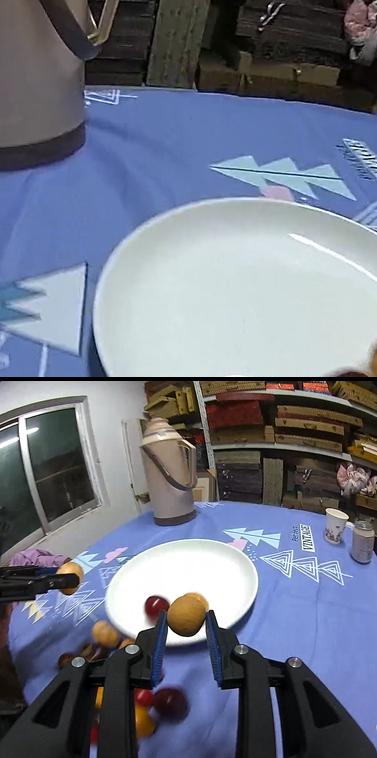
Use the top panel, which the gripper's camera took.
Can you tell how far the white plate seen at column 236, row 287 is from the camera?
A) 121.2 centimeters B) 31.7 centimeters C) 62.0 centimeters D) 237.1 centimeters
B) 31.7 centimeters
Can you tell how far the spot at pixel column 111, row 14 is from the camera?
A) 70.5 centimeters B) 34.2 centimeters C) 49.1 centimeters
C) 49.1 centimeters
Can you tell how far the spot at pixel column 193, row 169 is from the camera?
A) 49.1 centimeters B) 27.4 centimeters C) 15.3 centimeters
A) 49.1 centimeters
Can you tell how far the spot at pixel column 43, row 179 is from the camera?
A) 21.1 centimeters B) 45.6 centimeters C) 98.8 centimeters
B) 45.6 centimeters
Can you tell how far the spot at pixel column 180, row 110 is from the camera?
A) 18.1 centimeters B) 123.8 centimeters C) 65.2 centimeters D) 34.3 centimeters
C) 65.2 centimeters
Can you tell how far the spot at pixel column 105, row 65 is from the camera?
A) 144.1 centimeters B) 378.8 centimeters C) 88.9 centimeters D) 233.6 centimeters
A) 144.1 centimeters
